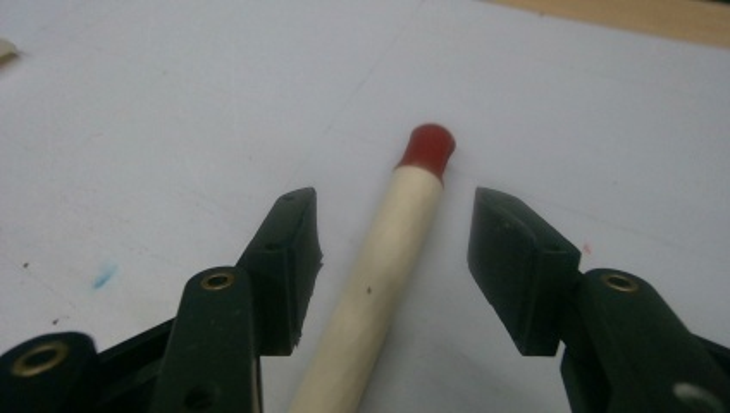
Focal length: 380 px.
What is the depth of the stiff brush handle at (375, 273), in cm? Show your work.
True size: about 2.0 cm
Edges: (355, 264), (404, 286)
Size in the image = sqrt((404 - 355)^2 + (286 - 264)^2) = 54 px
Distance = focal length * true size / size in the image = 380 * 2.0 / 54 = 14.1 cm
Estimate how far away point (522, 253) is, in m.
0.077
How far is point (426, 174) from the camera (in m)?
0.154
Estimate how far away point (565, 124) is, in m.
0.196
